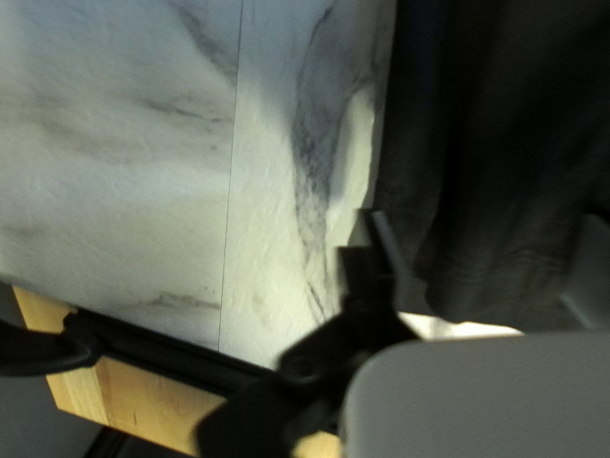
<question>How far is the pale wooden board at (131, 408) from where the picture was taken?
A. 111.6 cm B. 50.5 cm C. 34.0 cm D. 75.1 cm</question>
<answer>C.</answer>
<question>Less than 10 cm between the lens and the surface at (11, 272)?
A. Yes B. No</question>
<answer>B.</answer>
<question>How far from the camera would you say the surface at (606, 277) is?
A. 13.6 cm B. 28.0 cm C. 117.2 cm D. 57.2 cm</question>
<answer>A.</answer>
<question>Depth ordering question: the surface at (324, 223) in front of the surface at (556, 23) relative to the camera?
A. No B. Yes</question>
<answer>A.</answer>
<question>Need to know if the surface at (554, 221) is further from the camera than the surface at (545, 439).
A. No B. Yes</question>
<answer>B.</answer>
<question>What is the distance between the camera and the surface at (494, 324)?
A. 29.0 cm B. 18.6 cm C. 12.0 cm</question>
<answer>B.</answer>
